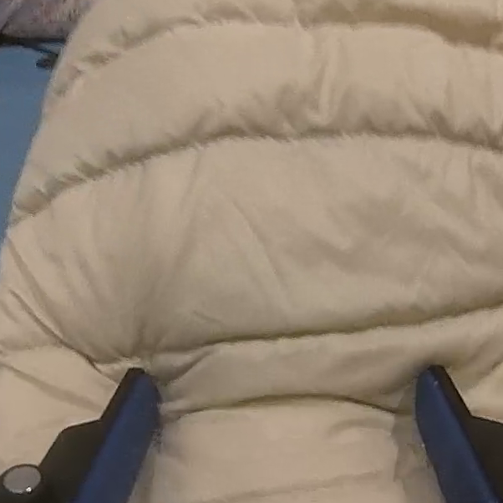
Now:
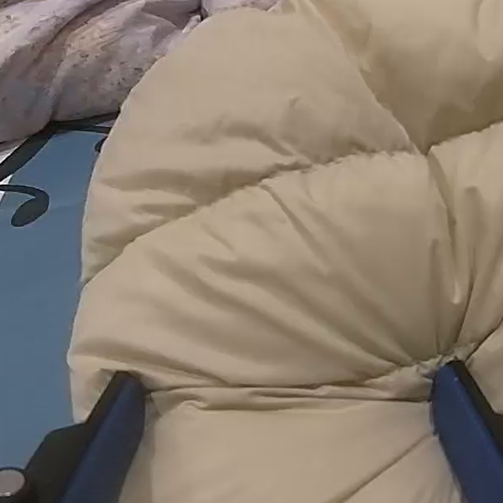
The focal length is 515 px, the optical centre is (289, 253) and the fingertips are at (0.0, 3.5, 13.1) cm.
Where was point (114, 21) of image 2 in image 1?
out of view
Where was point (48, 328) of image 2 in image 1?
out of view
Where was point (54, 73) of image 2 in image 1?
out of view
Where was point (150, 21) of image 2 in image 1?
out of view
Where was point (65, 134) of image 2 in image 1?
[9, 48]
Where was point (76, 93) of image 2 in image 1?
[30, 13]
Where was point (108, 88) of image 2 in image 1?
[59, 16]
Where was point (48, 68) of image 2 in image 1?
out of view
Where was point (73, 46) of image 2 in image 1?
out of view
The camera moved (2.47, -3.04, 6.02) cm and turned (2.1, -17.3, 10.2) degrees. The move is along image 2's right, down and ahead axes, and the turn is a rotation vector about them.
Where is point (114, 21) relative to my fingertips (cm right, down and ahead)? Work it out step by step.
Match in image 1: out of view, so can't triangulate
Depth ~ 28.9 cm
Right of the camera ~ -11.1 cm
Down from the camera ~ -14.7 cm
Offset = (right, down, depth) - fingertips = (-11.1, -14.7, 28.9) - (0.0, 3.5, 13.1) = (-11.1, -18.2, 15.8) cm
Is that point where the fingertips would close? no
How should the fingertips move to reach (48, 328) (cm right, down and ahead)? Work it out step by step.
Match in image 1: out of view, so can't triangulate
Depth ~ 20.6 cm
Right of the camera ~ -10.5 cm
Down from the camera ~ 3.3 cm
Offset = (right, down, depth) - fingertips = (-10.5, 3.3, 20.6) - (0.0, 3.5, 13.1) = (-10.5, -0.2, 7.5) cm
Is that point where the fingertips would close? no
